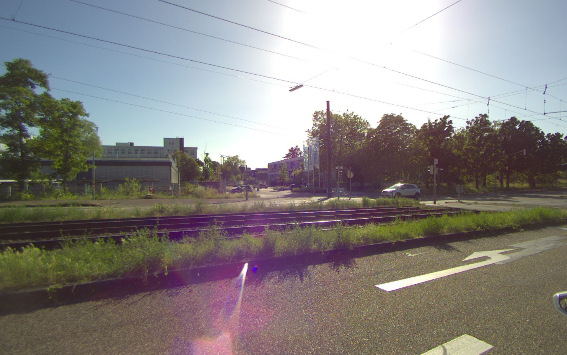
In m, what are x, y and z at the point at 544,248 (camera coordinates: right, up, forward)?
(5.89, -1.51, 6.62)

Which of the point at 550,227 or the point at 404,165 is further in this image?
the point at 404,165

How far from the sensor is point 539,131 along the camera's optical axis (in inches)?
2565

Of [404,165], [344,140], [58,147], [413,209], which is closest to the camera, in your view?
[413,209]

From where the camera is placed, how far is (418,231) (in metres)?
7.48

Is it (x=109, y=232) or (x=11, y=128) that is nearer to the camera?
(x=109, y=232)

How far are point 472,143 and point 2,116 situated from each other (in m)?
61.4

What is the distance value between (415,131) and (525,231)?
139ft

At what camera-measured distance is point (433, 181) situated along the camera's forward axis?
57792mm

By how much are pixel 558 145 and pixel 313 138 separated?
61.3 m

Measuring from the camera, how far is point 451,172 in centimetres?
5536

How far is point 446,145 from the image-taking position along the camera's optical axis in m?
49.9

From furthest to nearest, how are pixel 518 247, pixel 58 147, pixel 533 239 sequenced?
pixel 58 147 → pixel 533 239 → pixel 518 247

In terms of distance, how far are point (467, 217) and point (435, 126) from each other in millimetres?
41466

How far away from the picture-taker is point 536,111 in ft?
59.2

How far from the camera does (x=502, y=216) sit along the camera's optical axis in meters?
9.92

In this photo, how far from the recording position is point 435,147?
45.9 metres

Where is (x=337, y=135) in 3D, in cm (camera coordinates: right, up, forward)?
(1060, 873, 6002)

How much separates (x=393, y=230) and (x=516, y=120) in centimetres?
6942

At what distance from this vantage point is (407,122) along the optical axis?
48.2 meters

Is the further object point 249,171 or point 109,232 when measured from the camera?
point 249,171

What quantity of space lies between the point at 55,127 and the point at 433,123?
4853 centimetres

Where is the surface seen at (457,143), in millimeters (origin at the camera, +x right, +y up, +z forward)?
(31616, 6456, 53364)
